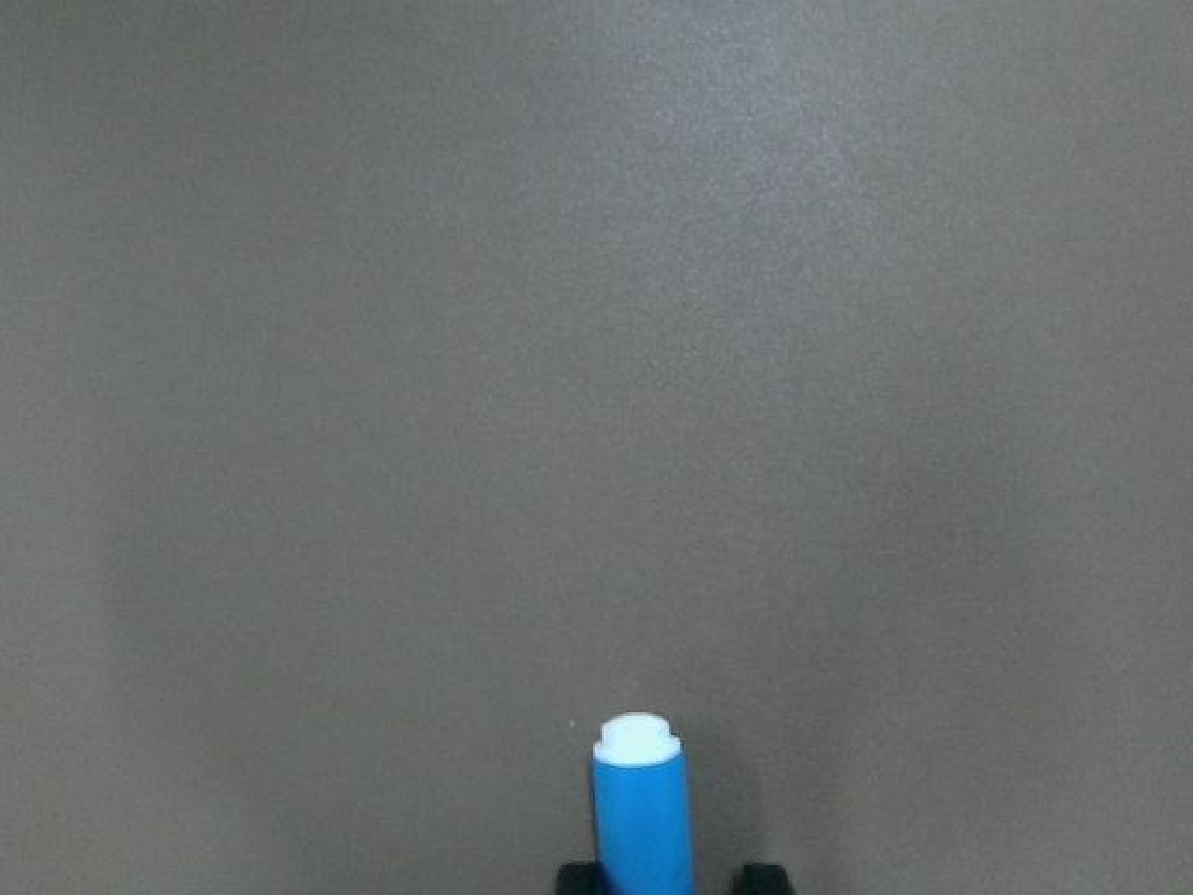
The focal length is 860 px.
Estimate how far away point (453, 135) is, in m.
0.167
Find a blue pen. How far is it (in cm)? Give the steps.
Position in the image: (640, 782)
Endpoints: (595, 808), (686, 801)
Apparent size = √((686 - 595)² + (808 - 801)²) = 91 px
Real size ≈ 1.5 cm
Distance = focal length × real size / apparent size = 860 × 1.5 / 91 = 14.2 cm
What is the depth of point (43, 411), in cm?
16.5
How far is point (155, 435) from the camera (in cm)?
16.4
